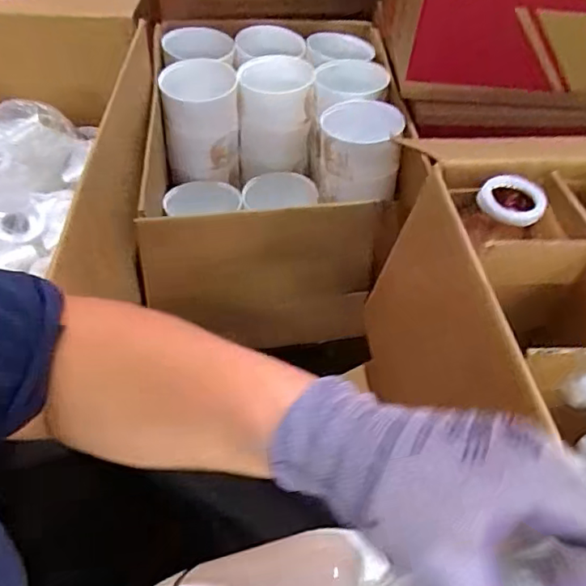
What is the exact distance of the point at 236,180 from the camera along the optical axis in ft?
3.588

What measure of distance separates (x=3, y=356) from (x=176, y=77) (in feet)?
2.852

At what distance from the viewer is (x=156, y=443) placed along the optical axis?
1.003 feet

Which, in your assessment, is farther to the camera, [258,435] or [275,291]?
[275,291]

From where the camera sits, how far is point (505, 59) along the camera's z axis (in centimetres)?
90.5

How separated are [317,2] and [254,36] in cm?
21.0

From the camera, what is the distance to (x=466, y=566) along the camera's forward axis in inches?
7.86

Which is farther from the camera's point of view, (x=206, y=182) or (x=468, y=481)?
(x=206, y=182)

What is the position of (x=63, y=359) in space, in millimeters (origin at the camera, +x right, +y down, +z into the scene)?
(-135, 39, 326)

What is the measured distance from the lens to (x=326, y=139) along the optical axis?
943 millimetres

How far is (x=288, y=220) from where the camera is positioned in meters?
0.783

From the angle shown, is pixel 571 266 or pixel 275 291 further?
pixel 275 291

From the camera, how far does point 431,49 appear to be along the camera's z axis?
90.5 cm

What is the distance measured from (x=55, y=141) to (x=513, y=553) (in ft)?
3.047

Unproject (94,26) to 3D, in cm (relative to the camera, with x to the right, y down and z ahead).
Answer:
(-30.5, -41.0, 85.3)

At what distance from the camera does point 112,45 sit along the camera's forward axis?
2.878 ft

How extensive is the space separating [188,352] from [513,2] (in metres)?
0.801

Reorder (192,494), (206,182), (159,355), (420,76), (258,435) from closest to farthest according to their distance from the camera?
(258,435), (159,355), (192,494), (420,76), (206,182)

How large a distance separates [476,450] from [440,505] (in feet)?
0.080

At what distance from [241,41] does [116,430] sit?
98.4 cm

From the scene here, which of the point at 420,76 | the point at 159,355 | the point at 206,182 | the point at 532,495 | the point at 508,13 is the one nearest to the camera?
the point at 532,495

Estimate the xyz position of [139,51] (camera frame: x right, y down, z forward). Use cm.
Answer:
(-23.1, -36.4, 83.7)

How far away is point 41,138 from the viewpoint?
2.938ft
